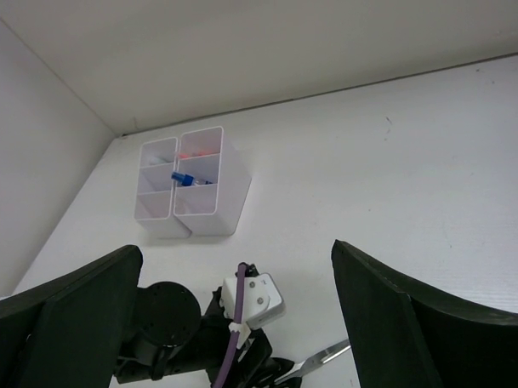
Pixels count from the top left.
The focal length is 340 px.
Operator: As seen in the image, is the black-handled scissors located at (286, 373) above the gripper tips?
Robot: No.
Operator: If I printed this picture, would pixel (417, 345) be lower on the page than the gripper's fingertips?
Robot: Yes.
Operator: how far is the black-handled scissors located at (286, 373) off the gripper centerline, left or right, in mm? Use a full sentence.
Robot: The left-right offset of the black-handled scissors located at (286, 373) with respect to the end effector is 55 millimetres to the right.
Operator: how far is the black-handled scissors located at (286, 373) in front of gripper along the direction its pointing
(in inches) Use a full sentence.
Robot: Projected onto the approach axis, the distance from the fingertips to the black-handled scissors located at (286, 373) comes to 1.2 inches.
